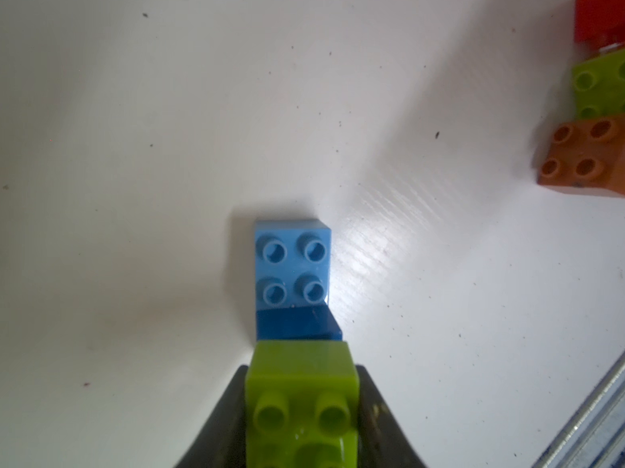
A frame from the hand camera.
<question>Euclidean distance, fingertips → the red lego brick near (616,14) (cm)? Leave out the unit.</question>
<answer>19.8</answer>
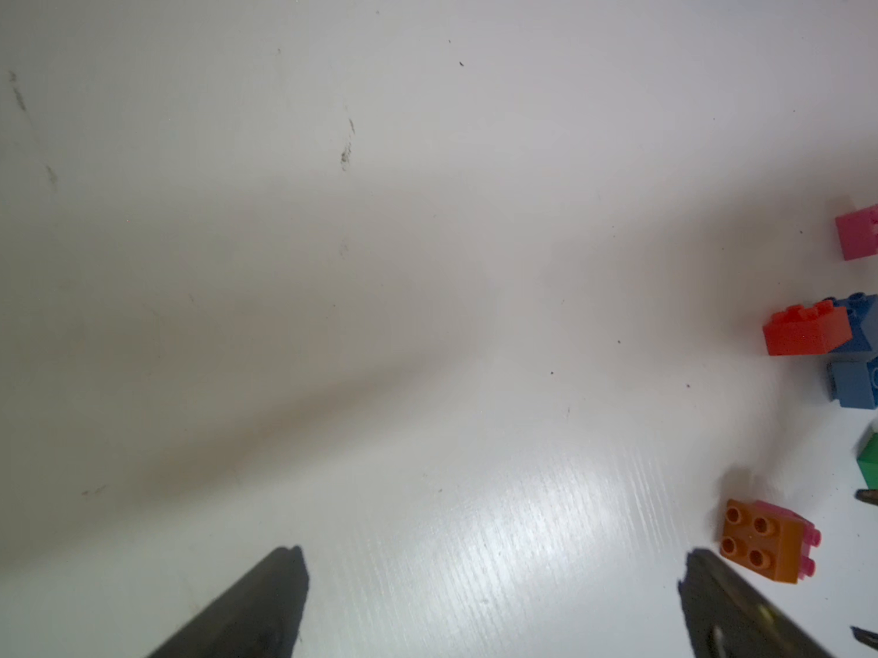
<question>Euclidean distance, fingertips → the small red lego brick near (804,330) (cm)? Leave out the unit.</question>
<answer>23.8</answer>
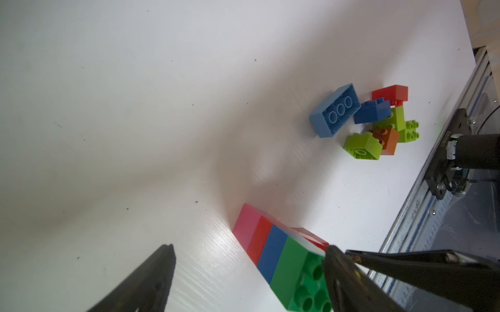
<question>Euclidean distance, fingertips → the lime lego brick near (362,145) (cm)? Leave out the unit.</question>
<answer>19.9</answer>
